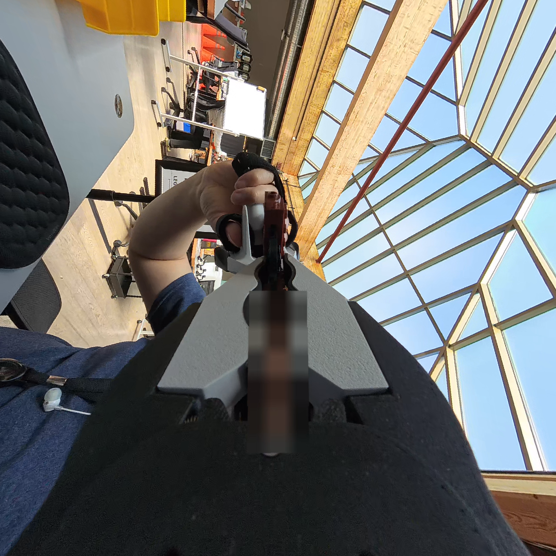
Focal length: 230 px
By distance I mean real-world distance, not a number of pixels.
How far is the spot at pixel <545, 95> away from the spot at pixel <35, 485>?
640.0 cm
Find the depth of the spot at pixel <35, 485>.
18.8 cm
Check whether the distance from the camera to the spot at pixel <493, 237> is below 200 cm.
no
